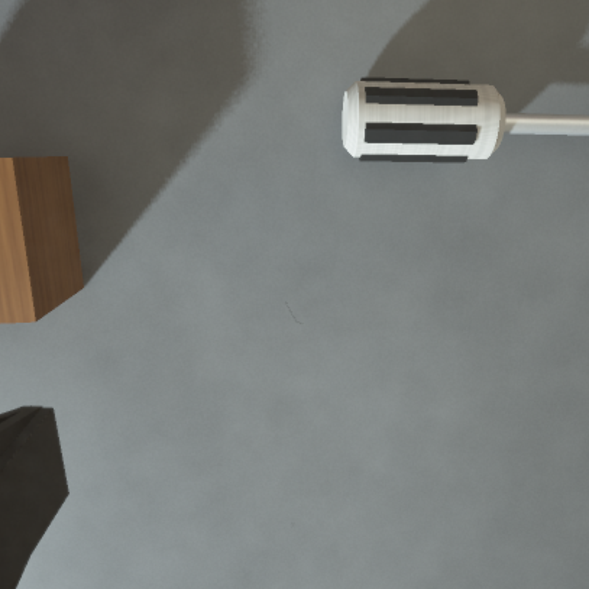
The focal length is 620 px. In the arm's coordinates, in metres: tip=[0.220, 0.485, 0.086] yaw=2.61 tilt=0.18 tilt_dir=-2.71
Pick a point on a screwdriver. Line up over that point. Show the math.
Screwdriver: at (465, 122)
Where the gripper would land: (329, 272)
Error right in the image: about 0.040 m
Error up in the image: about 0.051 m
Image right, in the arm's axes = (cos(yaw), sin(yaw)) = (cos(2.61), sin(2.61)) = (-0.862, 0.507)
Image up, in the arm's axes = (-sin(yaw), cos(yaw)) = (-0.507, -0.862)
Move = error right * image right + error up * image up = 0.040 * (-0.862, 0.507) + 0.051 * (-0.507, -0.862) = (-0.060, -0.024) m
Target = tip + move = (0.220, 0.485) + (-0.060, -0.024) = (0.160, 0.461) m
Distance to move = sqrt((-0.060)^2 + (-0.024)^2) = 0.065 m
Lined up to begin with (within 0.02 m)? 0.065 >= 0.02, so no
